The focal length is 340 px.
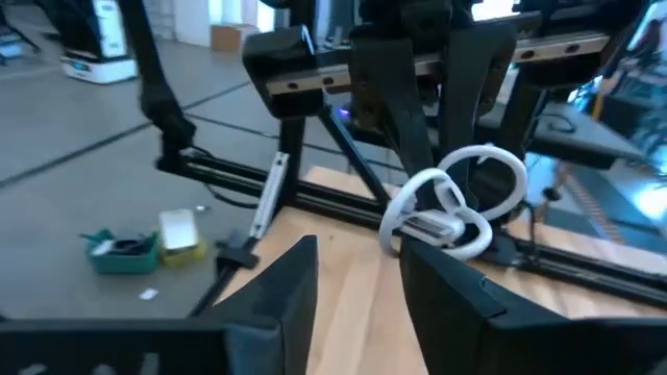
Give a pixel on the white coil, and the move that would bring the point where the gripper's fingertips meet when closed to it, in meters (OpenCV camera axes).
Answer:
(448,203), offset (0.040, -0.013, 0.035)

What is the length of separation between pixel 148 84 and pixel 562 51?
61.4 cm

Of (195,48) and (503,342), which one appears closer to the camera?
(503,342)

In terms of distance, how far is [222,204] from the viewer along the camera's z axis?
195.9 centimetres

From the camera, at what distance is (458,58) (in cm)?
15.2

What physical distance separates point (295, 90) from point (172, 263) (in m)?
1.533

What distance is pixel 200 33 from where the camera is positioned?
16.438ft

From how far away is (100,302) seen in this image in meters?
1.308

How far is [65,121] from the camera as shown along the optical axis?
254.3cm

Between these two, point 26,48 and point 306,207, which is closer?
point 306,207

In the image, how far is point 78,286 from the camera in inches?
53.15

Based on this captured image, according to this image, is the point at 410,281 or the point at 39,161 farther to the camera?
the point at 39,161

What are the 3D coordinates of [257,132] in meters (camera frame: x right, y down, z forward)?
(-0.628, -0.495, 2.923)

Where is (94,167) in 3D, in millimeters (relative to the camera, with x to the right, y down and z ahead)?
(-1474, -143, 2093)

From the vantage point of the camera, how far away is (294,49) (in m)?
0.170

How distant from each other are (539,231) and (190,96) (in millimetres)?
3475

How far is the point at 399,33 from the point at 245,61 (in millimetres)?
79

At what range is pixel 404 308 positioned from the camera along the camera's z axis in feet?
1.552
